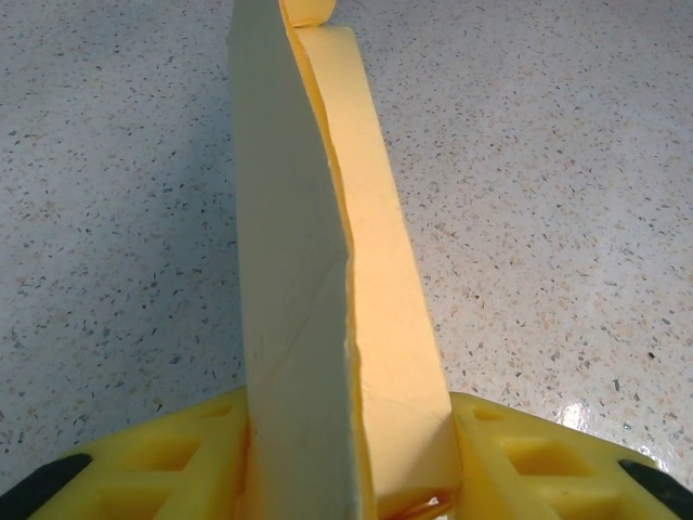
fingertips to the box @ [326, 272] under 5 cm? Yes
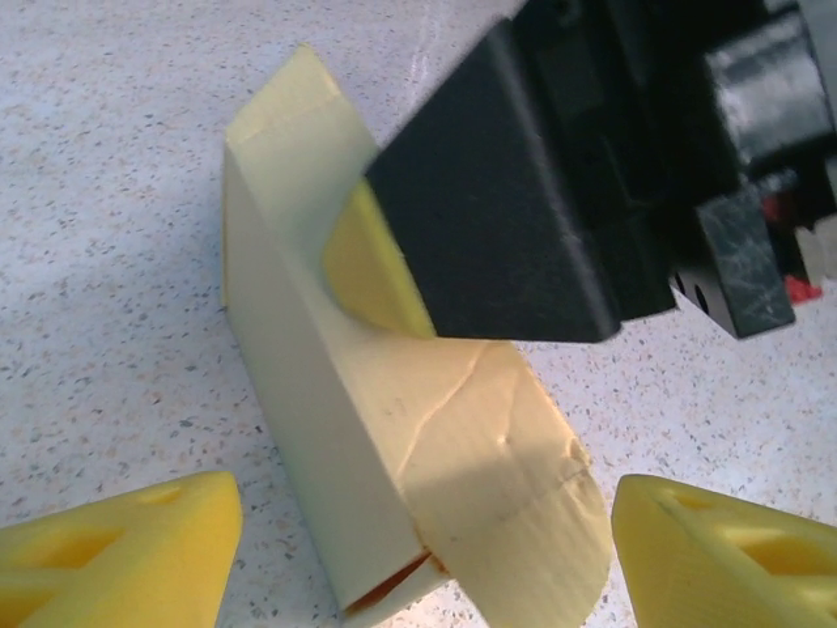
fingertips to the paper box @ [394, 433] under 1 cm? No
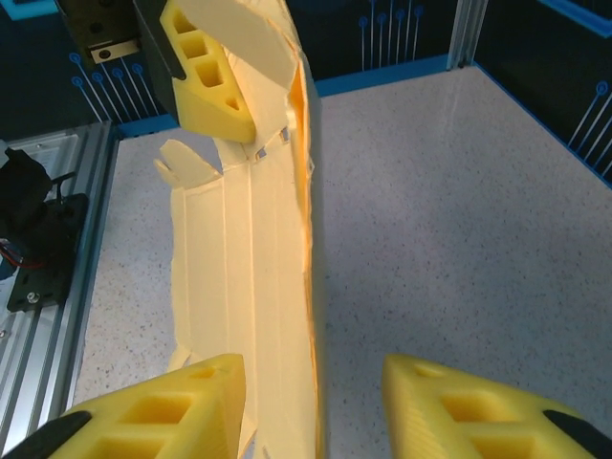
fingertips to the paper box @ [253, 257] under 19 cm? Yes
